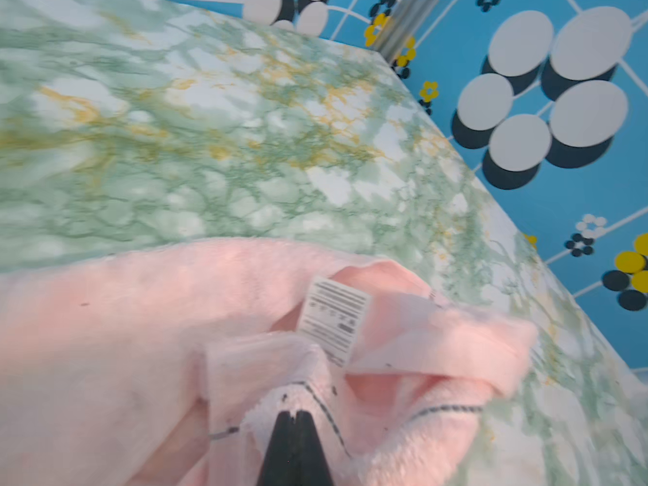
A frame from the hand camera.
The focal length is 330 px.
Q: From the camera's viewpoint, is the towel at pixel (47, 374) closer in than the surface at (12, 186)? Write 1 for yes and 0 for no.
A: 1
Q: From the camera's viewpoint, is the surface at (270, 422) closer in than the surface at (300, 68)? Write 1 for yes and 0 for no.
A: 1
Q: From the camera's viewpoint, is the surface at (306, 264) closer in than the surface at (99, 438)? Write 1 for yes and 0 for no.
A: 0
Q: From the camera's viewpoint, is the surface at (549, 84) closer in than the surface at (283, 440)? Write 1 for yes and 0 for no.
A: 0
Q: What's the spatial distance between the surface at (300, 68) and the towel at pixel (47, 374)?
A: roughly 379 mm
